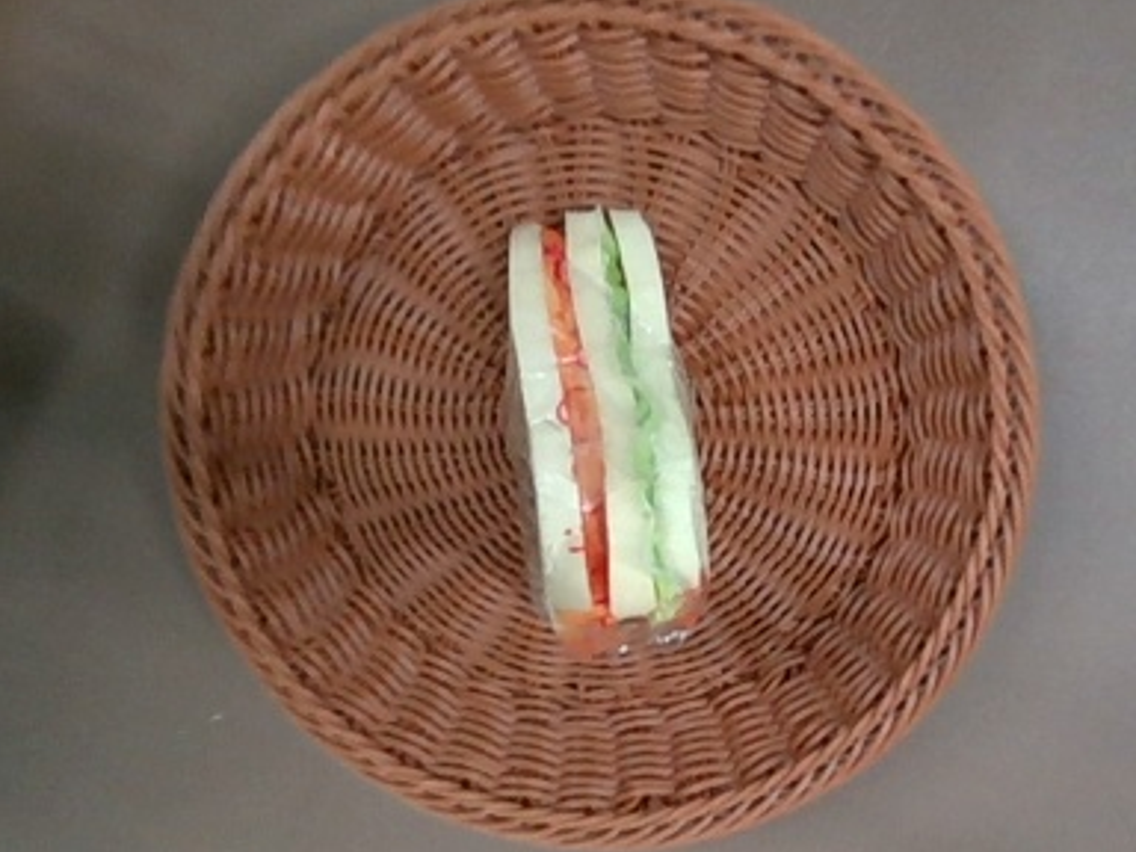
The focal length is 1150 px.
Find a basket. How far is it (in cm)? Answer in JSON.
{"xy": [318, 418], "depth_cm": 42.8}
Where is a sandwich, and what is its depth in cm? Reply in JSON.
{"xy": [599, 448], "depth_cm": 33.9}
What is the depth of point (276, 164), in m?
0.366
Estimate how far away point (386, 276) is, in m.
0.413
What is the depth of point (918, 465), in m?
0.418
